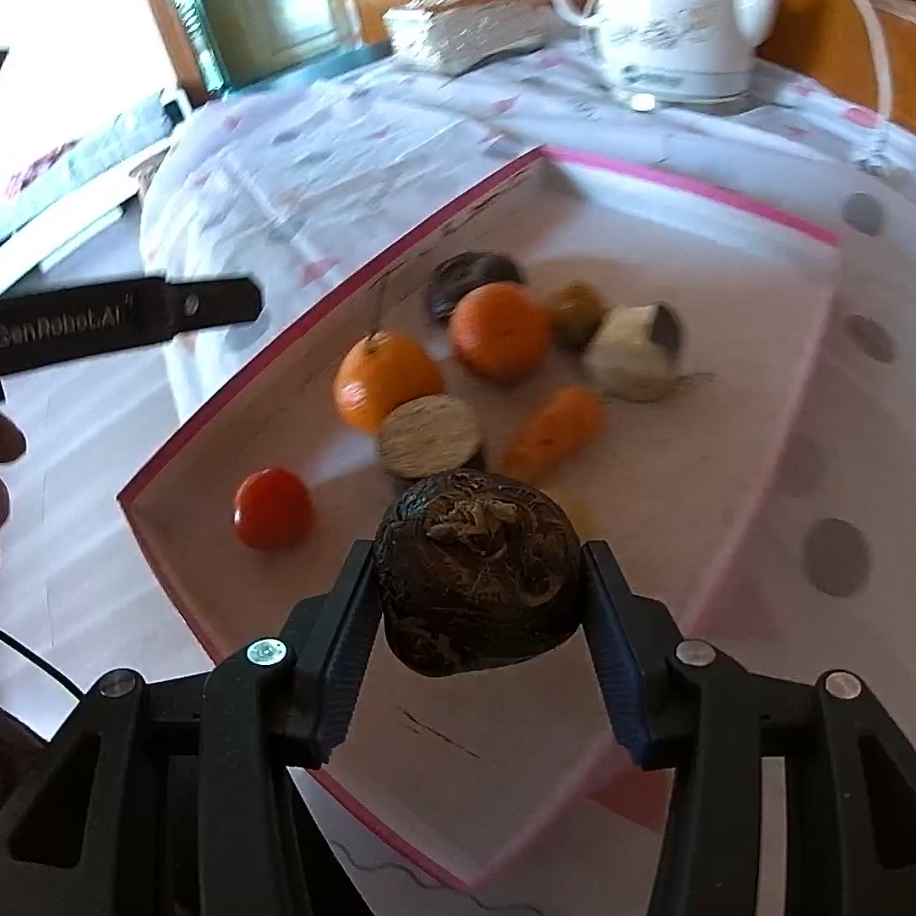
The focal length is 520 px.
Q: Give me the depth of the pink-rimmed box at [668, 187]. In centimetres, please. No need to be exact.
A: About 25 cm
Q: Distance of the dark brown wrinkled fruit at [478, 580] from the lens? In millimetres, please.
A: About 99 mm
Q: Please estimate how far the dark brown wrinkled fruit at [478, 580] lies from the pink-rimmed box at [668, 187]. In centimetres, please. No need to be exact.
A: About 24 cm
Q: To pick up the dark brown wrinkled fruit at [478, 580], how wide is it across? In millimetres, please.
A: About 44 mm
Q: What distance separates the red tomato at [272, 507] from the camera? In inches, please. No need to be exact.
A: About 6 in
